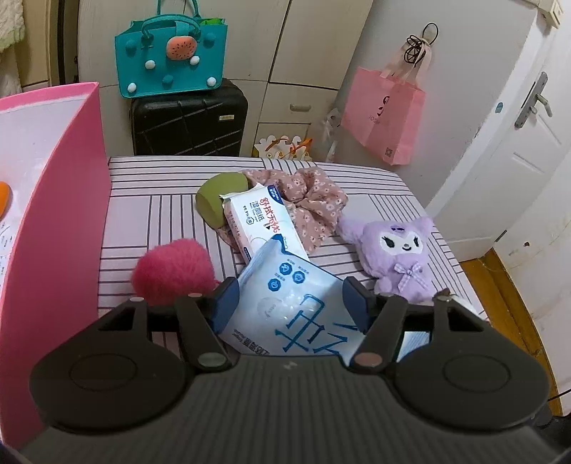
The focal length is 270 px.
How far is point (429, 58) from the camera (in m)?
0.61
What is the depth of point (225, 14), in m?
0.63
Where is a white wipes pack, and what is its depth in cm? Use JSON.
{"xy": [256, 215], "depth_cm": 18.9}
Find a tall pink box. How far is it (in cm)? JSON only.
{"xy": [68, 211], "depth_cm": 11.0}
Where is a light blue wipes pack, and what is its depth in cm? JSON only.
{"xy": [290, 311], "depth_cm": 14.8}
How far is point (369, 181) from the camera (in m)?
0.34
